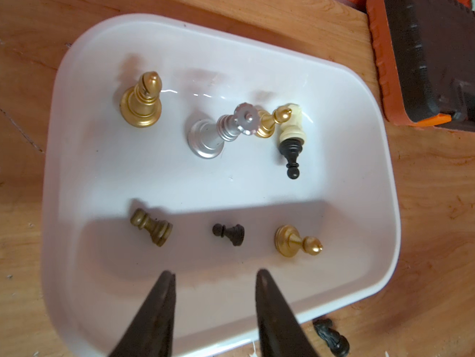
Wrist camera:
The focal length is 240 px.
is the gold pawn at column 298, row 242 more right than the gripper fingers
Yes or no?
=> Yes.
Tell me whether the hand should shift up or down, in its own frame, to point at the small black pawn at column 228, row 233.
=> Down.
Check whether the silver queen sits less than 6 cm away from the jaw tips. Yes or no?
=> No.
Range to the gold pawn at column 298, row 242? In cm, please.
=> 20.6 cm.
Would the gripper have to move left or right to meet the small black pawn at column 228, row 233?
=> Right.
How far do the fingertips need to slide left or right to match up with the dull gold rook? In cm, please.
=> 4.1 cm left.
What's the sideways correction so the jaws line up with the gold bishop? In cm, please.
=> 4.6 cm left.
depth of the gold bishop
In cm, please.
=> 15.1 cm.
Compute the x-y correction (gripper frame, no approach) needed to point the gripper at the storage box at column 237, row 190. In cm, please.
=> 2.1 cm right, 3.9 cm down.
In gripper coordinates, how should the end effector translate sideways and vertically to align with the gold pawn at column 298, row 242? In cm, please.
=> 7.2 cm right, 7.4 cm down.
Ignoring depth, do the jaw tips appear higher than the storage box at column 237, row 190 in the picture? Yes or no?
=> No.
